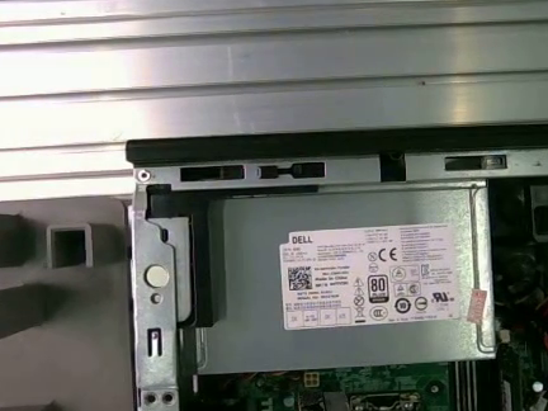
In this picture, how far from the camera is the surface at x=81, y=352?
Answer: 37cm
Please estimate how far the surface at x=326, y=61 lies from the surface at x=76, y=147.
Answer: 20cm
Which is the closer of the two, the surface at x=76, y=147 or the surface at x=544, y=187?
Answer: the surface at x=544, y=187
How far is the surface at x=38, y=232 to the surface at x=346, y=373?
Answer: 25cm
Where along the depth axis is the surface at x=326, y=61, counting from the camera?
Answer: 38cm
